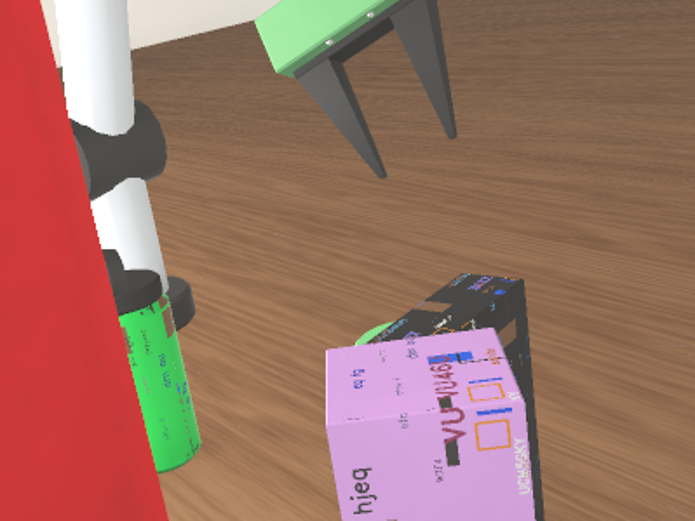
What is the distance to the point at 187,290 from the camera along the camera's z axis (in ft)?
3.23

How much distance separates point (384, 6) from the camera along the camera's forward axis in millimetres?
653

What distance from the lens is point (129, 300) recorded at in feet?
2.15

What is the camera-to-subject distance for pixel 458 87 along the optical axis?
2021mm

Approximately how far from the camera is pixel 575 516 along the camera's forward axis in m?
0.59

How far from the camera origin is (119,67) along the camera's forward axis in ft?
2.88
